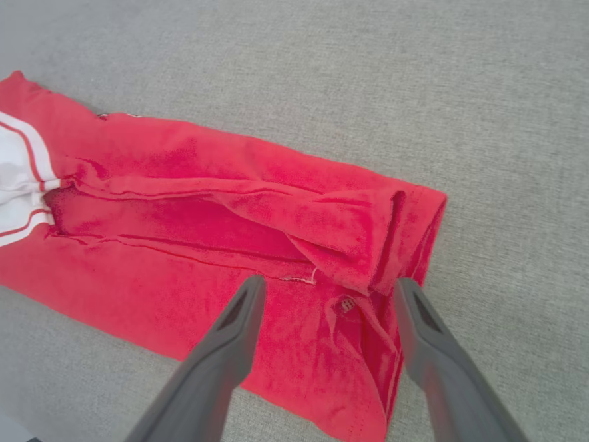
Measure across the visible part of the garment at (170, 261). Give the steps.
Real span ≈ 15.1 cm
Edge pixels: (145, 347), (211, 129)
Span in the image = √((211 − 145)² + (347 − 129)²) = 228 px
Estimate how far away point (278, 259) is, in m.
0.201
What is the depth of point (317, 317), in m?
0.187
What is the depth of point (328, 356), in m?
0.179
